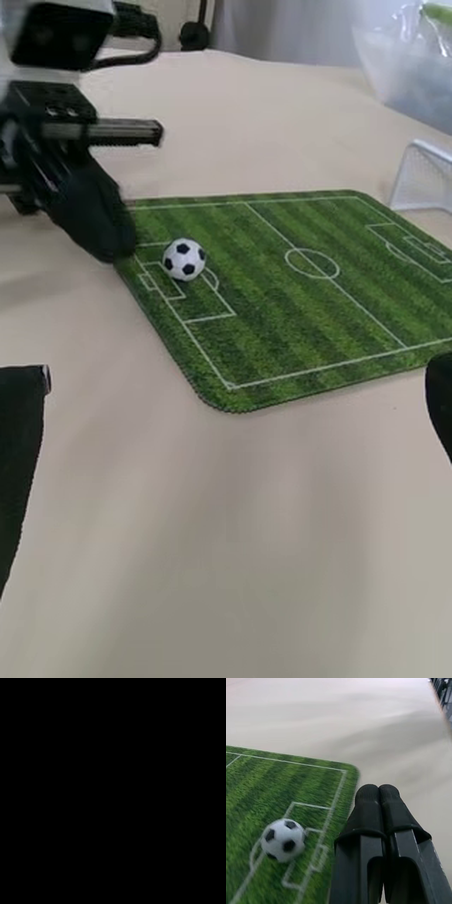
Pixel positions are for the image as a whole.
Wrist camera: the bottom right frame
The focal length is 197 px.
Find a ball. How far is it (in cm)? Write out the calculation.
Position in the image: (283, 838)
Edge pixels: (265, 828), (302, 851)
Size in the image = √((302 - 265)² + (851 - 828)²) = 44 px
Physical size ≈ 2.5 cm
Distance = focal length × physical size / size in the image = 197 × 2.5 / 44 = 11.2 cm
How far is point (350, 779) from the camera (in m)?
0.184
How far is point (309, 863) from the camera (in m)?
0.115
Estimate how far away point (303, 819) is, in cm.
14.3
